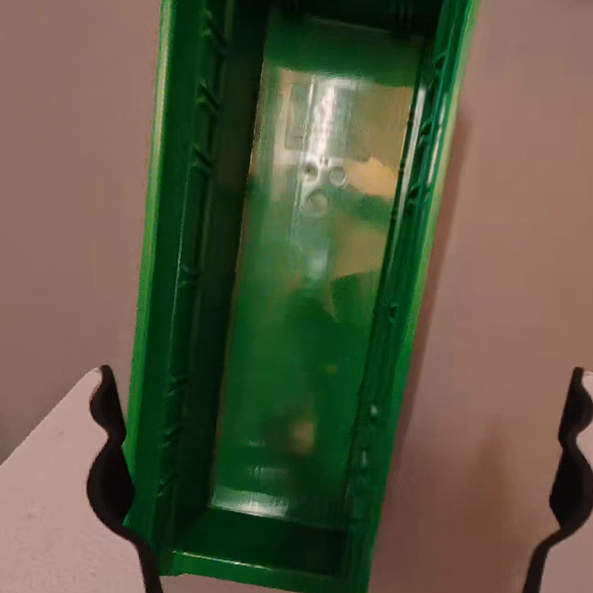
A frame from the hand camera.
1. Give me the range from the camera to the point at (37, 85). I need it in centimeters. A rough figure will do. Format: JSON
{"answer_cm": 38}
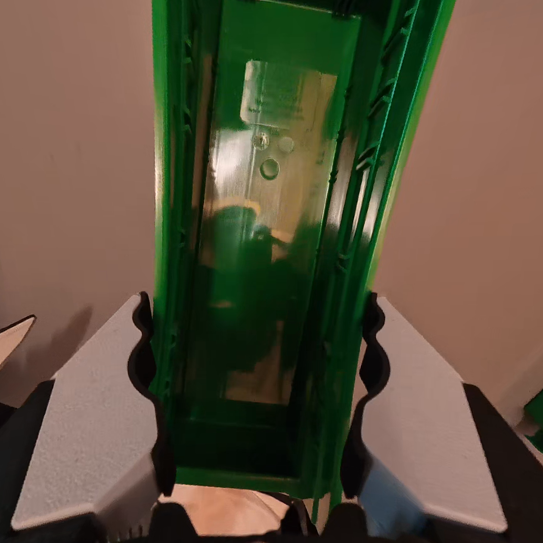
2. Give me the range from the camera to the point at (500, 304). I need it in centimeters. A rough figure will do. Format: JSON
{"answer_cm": 33}
